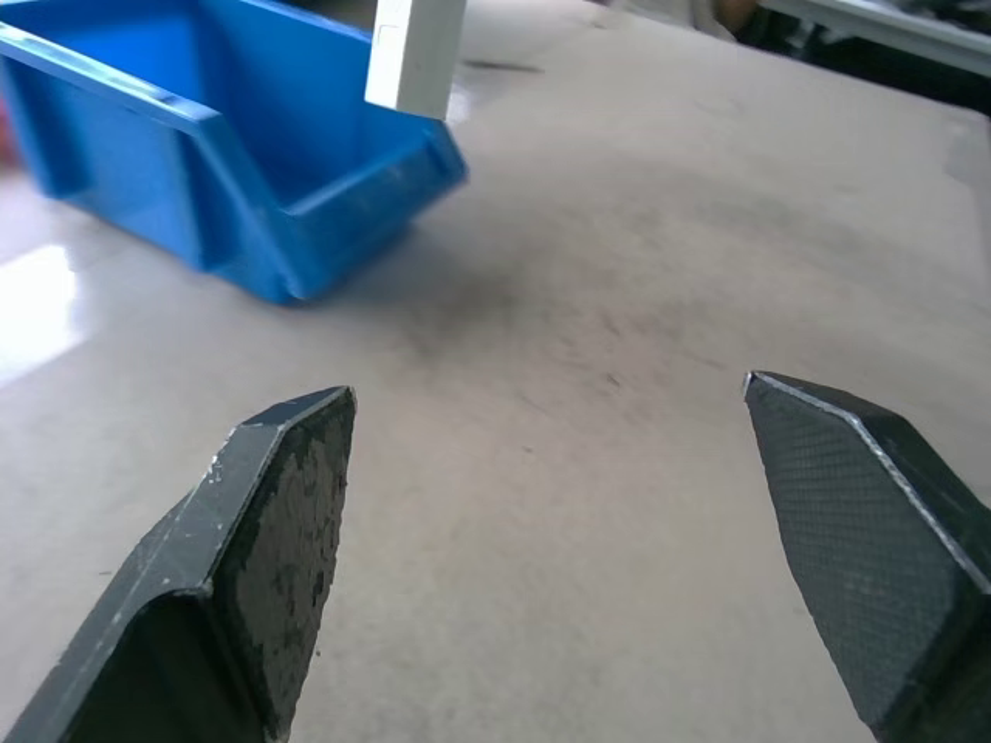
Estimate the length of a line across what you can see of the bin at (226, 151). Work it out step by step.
Actual size: about 15.4 cm
Opposite edges: (24, 151), (459, 151)
Apparent size = 459 - 24 = 435 px
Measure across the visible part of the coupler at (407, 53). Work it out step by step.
Actual size: about 2.8 cm
Opposite edges: (370, 48), (456, 60)
Apparent size = sqrt((456 - 370)^2 + (60 - 48)^2) = 87 px
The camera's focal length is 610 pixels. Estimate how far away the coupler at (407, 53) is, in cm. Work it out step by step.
Distance = focal length * actual size / apparent size = 610 * 2.8 / 87 = 19.6 cm
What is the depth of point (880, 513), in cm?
6.8
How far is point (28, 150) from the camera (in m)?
0.212
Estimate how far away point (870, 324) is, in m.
0.267
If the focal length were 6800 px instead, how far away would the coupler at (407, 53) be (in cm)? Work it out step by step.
Distance = focal length * actual size / apparent size = 6800 * 2.8 / 87 = 218.9 cm
